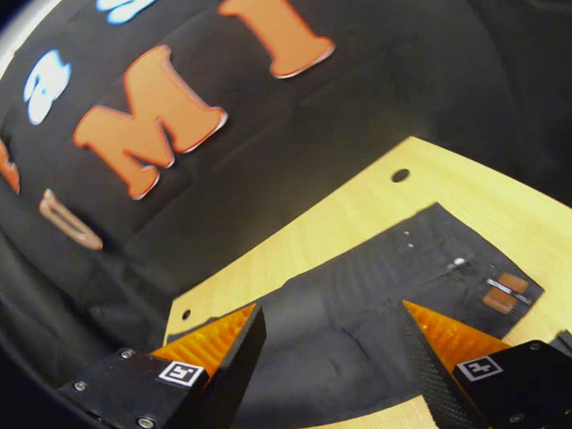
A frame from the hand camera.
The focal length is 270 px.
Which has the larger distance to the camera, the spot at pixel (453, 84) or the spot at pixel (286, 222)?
The spot at pixel (286, 222)
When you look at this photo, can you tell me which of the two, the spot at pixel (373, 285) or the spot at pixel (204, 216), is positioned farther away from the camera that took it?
The spot at pixel (204, 216)
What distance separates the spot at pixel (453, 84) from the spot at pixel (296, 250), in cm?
71.8 centimeters
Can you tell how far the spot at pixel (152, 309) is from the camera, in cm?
95.2 centimeters
